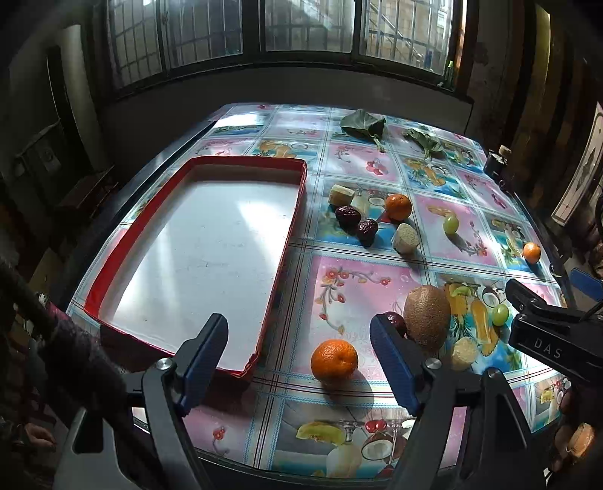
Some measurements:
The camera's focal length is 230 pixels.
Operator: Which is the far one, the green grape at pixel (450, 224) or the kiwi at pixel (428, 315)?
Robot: From the camera's viewpoint, the farther of the green grape at pixel (450, 224) and the kiwi at pixel (428, 315) is the green grape.
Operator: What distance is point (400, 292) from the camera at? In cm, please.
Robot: Point (400, 292) is at a depth of 22.0 centimeters.
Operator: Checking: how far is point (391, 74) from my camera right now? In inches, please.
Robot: The distance between the lens and point (391, 74) is 36.7 inches.
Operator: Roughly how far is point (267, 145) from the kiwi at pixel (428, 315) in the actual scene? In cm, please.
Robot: The distance from point (267, 145) to the kiwi at pixel (428, 315) is 40.9 centimeters.
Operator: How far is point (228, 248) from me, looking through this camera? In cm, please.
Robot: Point (228, 248) lies at roughly 25.0 centimeters from the camera.
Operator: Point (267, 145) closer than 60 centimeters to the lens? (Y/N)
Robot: Y
